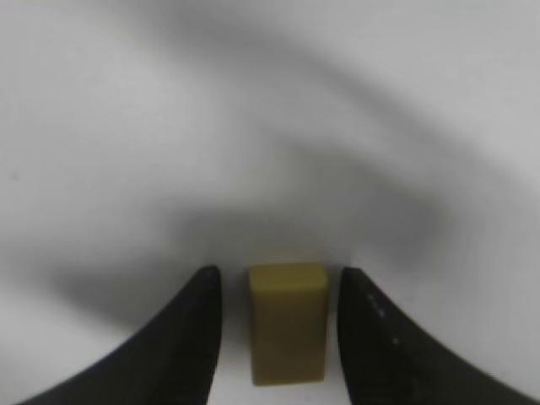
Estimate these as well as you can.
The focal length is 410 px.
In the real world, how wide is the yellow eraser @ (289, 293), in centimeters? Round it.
About 2 centimeters.
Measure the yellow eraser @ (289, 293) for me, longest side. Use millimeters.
About 33 millimeters.
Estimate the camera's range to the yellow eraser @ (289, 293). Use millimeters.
About 110 millimeters.
